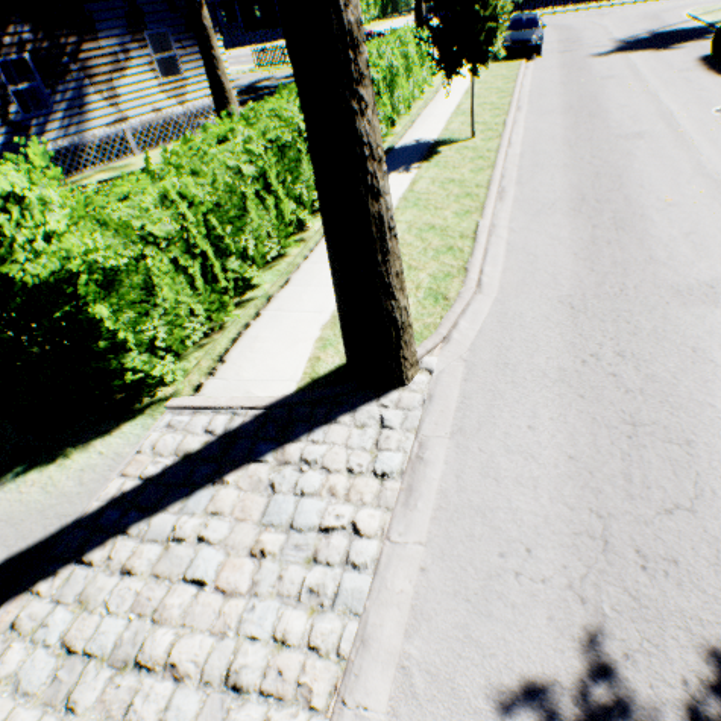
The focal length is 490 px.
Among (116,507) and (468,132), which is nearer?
(116,507)

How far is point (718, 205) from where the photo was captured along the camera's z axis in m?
8.72

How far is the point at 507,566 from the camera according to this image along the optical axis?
12.9 ft

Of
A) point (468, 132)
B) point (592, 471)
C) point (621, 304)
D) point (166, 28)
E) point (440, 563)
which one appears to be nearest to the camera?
point (440, 563)

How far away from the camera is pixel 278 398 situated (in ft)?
20.1

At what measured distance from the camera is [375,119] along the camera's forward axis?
4.58m

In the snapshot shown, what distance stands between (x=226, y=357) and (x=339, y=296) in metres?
2.37

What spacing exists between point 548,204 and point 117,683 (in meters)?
10.2

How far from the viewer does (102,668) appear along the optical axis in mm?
3819

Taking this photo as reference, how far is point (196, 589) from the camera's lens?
4212mm

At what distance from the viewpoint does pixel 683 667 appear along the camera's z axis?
10.3 feet

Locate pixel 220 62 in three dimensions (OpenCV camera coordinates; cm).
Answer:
(-454, -971, 1695)

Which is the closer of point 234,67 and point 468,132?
point 468,132

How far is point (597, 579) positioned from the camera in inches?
146

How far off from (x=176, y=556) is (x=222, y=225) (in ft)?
16.6

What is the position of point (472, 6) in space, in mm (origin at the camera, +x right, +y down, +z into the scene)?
(2846, -8781, 12592)

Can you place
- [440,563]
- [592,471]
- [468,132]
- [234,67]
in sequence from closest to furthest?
1. [440,563]
2. [592,471]
3. [468,132]
4. [234,67]

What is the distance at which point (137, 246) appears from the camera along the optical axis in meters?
6.28

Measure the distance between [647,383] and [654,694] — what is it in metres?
3.35

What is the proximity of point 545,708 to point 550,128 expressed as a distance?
15.1m

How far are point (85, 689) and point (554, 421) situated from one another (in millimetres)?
4854

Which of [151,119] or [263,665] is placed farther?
[151,119]

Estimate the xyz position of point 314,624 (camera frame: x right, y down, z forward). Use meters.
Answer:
(-0.36, 2.14, 3.82)
